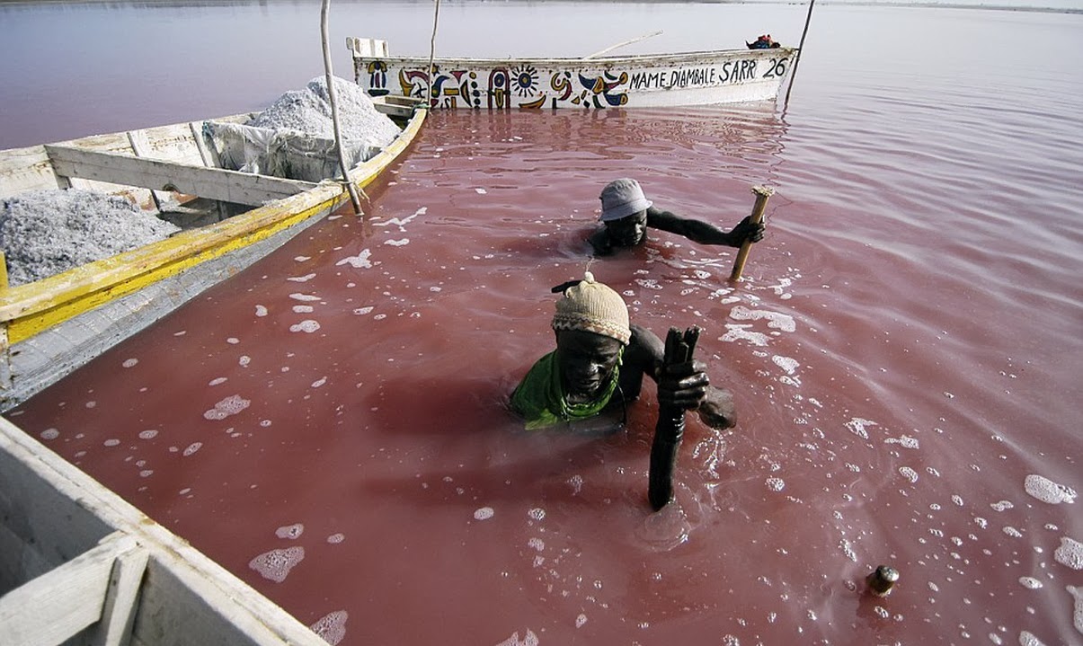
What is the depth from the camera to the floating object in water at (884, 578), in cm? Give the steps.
Edges: (866, 579), (899, 579)
True size parallel to the image plane ≈ 13.0 cm
Apparent size = 899 - 866 = 33 px
Focal length ≈ 530 px
Depth = focal length × true size / apparent size = 530 × 13.0 / 33 = 208.8 cm
